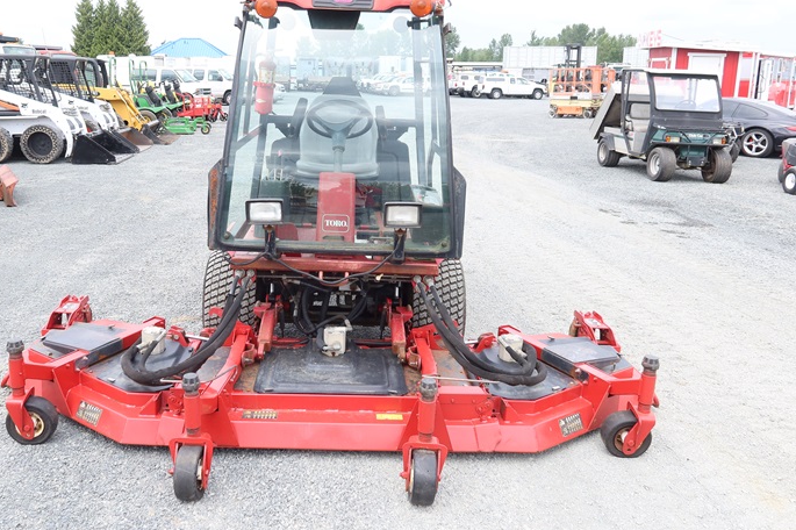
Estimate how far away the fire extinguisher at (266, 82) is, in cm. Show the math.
Endpoints: (264, 56), (264, 115)
Actual size: about 32.2 cm
Apparent size = 115 - 56 = 59 px
Focal length: about 740 px
Distance = focal length * actual size / apparent size = 740 * 32.2 / 59 = 403.9 cm
